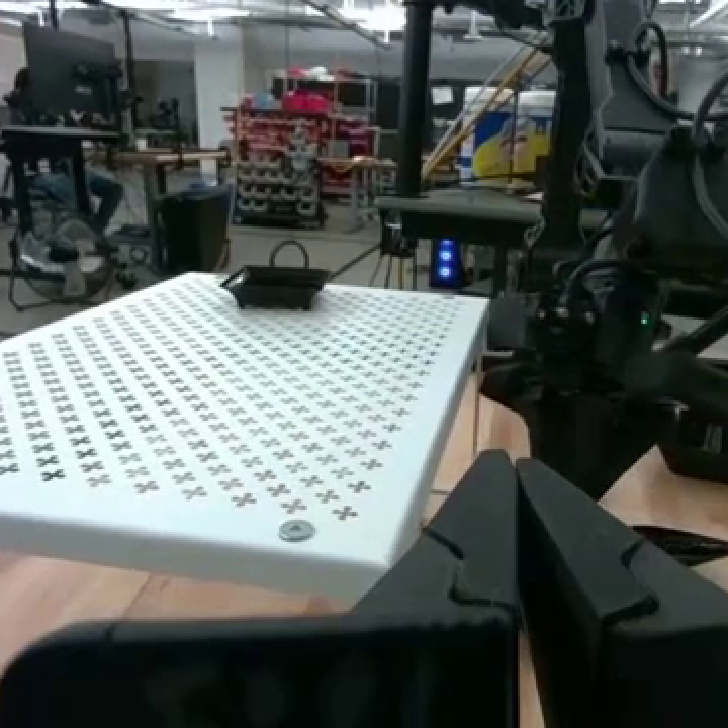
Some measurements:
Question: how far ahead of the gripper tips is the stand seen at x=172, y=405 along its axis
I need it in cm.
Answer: Approx. 14.1cm.

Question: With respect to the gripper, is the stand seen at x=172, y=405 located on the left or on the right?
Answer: For the stand seen at x=172, y=405, it's left.

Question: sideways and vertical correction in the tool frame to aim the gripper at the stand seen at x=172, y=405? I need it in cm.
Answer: The gripper should go 12.4cm to the left and 4.6cm down.

